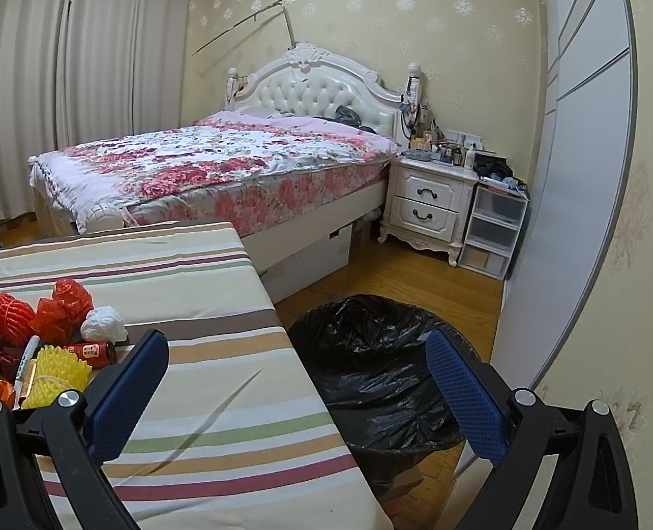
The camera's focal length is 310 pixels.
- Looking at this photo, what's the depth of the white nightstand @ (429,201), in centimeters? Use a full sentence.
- Seen from the camera, the white nightstand @ (429,201) lies at a depth of 177 centimeters.
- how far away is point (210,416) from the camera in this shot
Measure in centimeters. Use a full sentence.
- The distance between the camera and point (210,416) comes out to 21 centimeters.
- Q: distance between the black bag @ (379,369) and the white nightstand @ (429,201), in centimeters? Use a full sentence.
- Measured in 3D, the distance from the black bag @ (379,369) to the white nightstand @ (429,201) is 151 centimeters.
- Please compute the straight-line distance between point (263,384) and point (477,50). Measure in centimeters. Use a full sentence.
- The straight-line distance between point (263,384) and point (477,50) is 233 centimeters.
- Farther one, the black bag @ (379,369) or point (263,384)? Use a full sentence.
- Between the black bag @ (379,369) and point (263,384), the object deeper in the scene is the black bag @ (379,369).
